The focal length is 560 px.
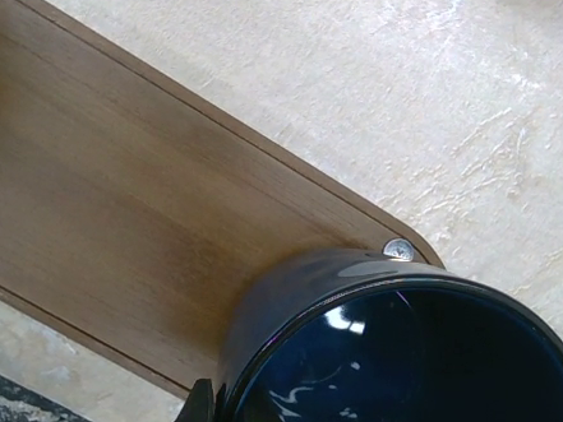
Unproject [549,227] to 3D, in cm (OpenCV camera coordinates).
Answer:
(11.4, 0.8, 24.6)

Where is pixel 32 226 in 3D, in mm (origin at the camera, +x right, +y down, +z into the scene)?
(-90, 5, 194)

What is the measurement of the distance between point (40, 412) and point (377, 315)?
151 millimetres

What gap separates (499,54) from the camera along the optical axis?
236 millimetres

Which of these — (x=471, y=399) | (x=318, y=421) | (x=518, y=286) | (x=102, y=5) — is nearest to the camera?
(x=471, y=399)

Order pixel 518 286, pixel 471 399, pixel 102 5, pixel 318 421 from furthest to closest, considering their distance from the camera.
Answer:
1. pixel 518 286
2. pixel 102 5
3. pixel 318 421
4. pixel 471 399

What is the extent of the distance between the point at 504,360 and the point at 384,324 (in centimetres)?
4.8

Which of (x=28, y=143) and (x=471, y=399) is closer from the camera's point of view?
(x=471, y=399)

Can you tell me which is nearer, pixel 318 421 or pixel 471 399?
pixel 471 399

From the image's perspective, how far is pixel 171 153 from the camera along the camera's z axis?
19.7 centimetres

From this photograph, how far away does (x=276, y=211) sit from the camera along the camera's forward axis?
203mm

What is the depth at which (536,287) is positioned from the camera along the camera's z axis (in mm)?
248

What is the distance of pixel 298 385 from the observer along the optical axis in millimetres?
188

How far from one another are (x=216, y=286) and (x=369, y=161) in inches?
3.25

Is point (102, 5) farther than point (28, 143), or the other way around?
point (102, 5)

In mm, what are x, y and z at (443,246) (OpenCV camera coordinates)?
(68, 16, 241)

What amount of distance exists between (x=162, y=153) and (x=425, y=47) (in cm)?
11.5

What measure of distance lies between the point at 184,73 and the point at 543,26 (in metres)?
0.146

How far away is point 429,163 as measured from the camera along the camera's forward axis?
0.237m

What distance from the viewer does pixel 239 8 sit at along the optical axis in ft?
0.728

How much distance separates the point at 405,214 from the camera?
0.237 meters

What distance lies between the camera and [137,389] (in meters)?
0.230

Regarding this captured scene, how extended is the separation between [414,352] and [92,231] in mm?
120
